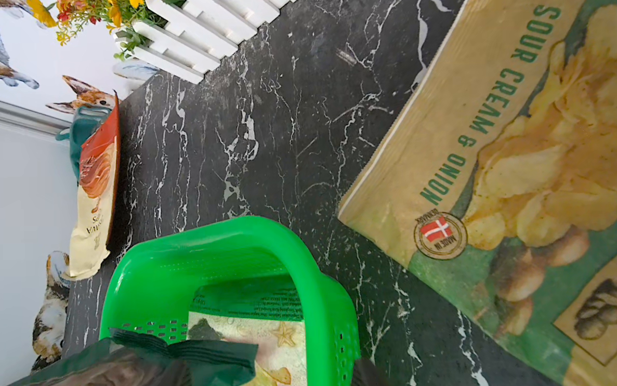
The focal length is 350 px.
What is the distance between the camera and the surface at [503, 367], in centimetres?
21.8cm
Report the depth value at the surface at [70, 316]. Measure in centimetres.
64.3cm
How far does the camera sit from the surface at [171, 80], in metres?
0.543m
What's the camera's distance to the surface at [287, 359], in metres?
0.267m
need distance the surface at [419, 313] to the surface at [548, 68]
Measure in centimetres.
16.0cm
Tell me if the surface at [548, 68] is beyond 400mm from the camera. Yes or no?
no
